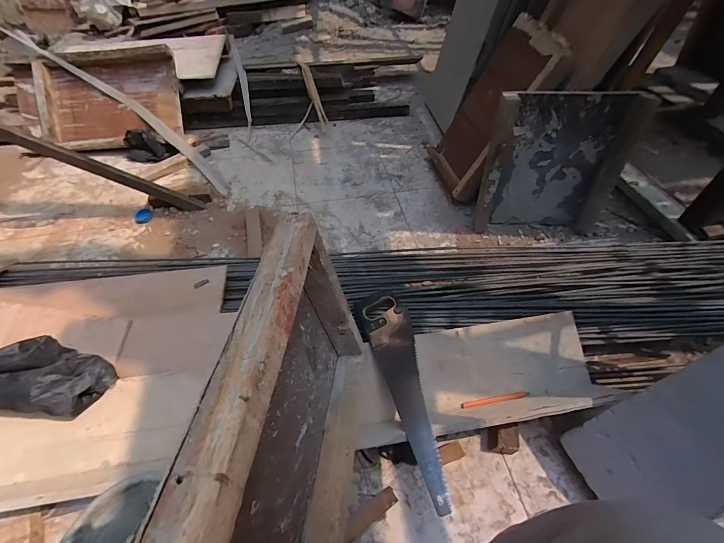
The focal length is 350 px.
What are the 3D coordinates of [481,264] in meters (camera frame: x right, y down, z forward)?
(0.399, -0.022, 1.170)

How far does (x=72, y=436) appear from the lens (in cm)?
74.4

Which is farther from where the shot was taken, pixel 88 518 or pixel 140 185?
pixel 140 185

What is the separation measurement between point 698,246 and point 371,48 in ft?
7.574

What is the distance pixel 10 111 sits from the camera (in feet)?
5.846

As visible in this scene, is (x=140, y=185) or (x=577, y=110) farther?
(x=140, y=185)

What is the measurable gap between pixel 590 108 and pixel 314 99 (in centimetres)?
121.5

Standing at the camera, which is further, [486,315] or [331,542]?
[486,315]

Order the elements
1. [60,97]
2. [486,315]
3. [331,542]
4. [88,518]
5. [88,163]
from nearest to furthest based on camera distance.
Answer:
[331,542]
[88,518]
[486,315]
[88,163]
[60,97]

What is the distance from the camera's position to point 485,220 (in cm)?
121.9

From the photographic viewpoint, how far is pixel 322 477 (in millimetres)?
579

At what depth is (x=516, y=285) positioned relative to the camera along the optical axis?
102.7cm

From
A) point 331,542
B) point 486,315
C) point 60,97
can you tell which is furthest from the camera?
point 60,97

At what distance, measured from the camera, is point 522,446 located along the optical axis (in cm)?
79.6

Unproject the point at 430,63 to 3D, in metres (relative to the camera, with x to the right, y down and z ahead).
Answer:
(0.468, -1.419, 2.387)

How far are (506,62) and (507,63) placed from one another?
1.4 centimetres

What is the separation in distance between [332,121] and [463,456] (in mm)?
1642

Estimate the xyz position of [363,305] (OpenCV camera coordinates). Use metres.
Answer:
(0.004, 0.089, 0.912)

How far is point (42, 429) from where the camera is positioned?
29.11 inches

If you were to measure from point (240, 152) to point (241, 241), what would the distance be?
0.615 meters

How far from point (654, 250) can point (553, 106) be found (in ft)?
1.861

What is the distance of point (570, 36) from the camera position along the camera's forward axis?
111.1cm

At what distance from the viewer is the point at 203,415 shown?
328 millimetres
